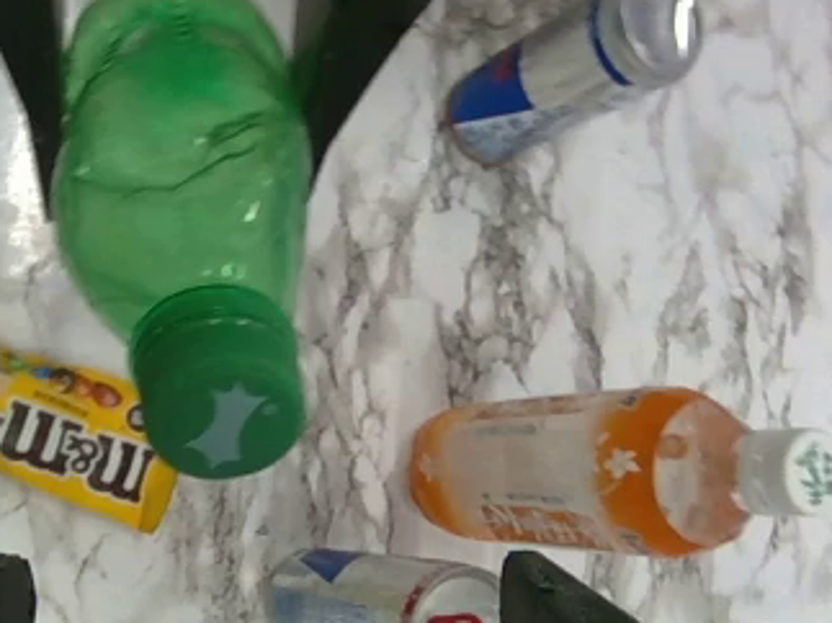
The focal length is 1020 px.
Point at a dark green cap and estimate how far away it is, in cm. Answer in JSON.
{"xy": [212, 351], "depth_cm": 17.0}
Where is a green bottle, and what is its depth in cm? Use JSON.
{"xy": [184, 168], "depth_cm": 20.6}
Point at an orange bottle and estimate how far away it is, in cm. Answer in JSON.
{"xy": [652, 472], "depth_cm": 36.9}
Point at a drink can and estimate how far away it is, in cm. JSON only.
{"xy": [413, 621], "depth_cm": 37.2}
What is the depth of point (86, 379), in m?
0.44
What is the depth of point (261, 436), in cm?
17.9
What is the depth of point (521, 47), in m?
0.49
